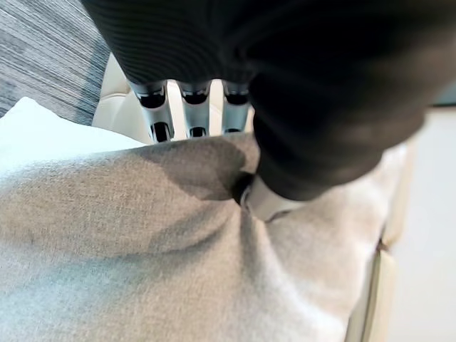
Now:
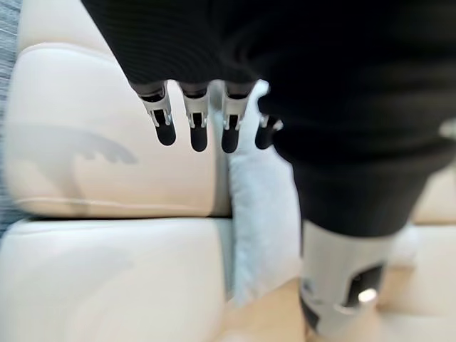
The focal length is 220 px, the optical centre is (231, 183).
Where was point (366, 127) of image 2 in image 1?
on the gripper
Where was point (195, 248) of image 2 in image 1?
hidden
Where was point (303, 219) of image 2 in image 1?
on the gripper
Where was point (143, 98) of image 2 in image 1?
on the gripper
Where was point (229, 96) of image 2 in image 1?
on the gripper
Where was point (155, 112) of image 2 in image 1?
on the gripper
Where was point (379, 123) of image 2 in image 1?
on the gripper
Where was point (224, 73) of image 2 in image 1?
on the gripper
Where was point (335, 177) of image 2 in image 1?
on the gripper
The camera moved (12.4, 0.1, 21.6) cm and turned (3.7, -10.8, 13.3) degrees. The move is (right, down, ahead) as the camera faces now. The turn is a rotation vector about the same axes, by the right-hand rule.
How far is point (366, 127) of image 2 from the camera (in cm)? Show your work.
Same point in image 1: it moves with the camera, so can't triangulate
Depth ≈ 4.6 cm
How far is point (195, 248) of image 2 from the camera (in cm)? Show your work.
Same point in image 1: hidden, so can't triangulate
Depth ≈ 36.3 cm
